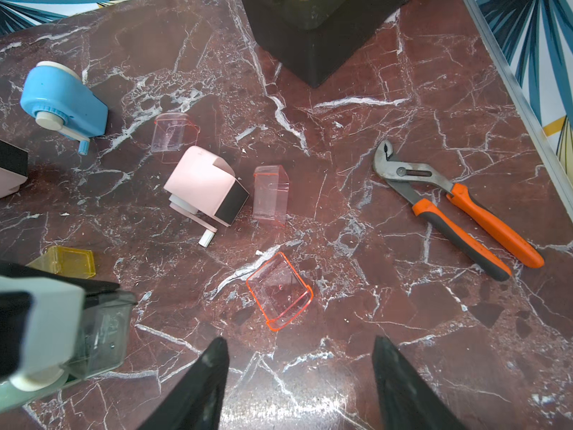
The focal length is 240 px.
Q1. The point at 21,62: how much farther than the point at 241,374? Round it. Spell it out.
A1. Twenty-two centimetres.

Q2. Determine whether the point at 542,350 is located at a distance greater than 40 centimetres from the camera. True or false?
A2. False.

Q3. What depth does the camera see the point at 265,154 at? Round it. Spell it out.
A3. Thirty-four centimetres.

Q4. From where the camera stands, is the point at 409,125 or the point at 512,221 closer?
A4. The point at 512,221.

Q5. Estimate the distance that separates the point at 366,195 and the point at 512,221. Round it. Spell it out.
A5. Sixteen centimetres.

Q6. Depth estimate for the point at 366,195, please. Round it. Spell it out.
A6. Thirty centimetres.

